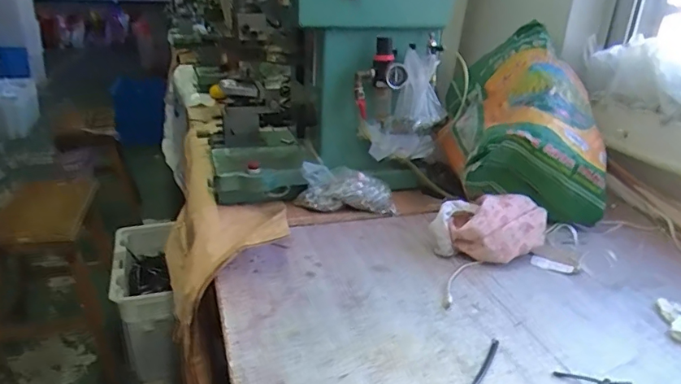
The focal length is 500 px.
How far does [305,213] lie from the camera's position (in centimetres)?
89.3

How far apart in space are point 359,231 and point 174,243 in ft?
2.12

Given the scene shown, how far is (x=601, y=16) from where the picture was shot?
3.573 ft

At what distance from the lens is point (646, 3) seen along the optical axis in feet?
3.66

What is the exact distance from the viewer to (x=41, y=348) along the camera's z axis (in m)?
1.61

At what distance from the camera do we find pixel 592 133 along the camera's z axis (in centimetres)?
87.9

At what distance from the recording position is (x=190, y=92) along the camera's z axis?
1.79 metres

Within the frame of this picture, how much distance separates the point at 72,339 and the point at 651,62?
5.740 feet

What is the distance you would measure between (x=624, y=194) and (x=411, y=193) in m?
0.42

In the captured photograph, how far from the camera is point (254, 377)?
528 millimetres

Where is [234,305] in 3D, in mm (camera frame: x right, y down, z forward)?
(-136, 146, 643)

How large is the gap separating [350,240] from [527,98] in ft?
1.32

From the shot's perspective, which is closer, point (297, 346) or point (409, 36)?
point (297, 346)

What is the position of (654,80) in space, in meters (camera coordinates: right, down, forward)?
(0.582, -0.206, 0.928)

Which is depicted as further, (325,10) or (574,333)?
(325,10)

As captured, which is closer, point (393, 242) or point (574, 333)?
point (574, 333)

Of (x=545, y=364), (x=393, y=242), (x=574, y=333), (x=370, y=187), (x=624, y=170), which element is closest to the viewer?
(x=545, y=364)

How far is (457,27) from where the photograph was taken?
4.355 ft

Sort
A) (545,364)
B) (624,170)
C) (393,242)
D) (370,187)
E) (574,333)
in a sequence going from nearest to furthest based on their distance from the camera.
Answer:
1. (545,364)
2. (574,333)
3. (393,242)
4. (370,187)
5. (624,170)

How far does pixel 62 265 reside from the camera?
5.715 ft

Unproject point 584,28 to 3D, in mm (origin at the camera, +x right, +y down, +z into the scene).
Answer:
(526, -352, 1077)

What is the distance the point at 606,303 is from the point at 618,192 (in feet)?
1.27

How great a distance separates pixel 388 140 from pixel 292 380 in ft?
1.73
